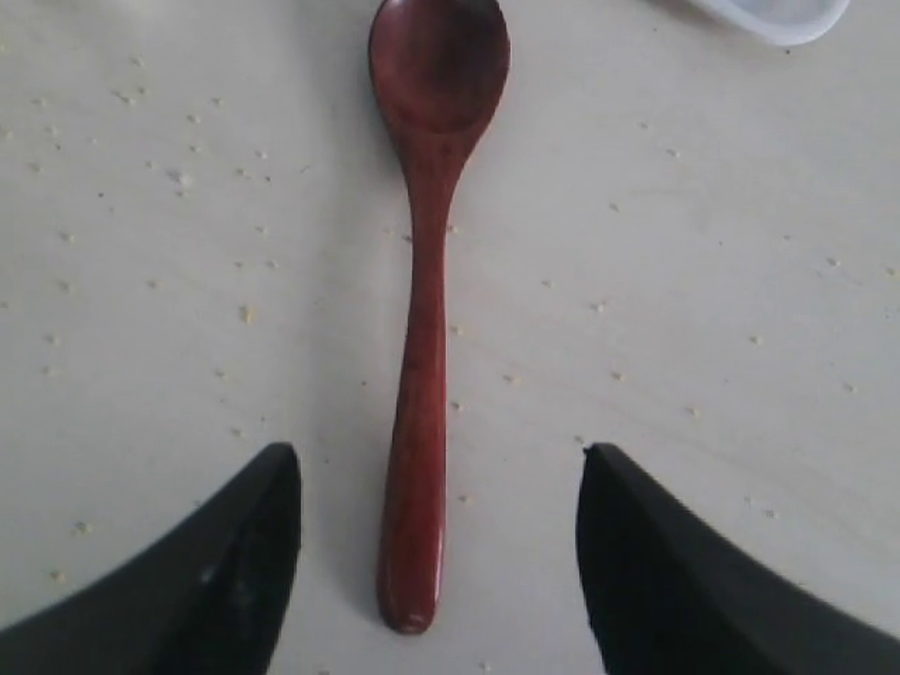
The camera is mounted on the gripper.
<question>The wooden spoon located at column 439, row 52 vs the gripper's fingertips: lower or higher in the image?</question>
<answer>Higher</answer>
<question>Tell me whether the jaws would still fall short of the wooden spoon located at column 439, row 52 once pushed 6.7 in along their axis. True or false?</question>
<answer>False</answer>
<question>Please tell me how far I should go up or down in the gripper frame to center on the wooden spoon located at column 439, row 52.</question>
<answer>2.8 in up</answer>
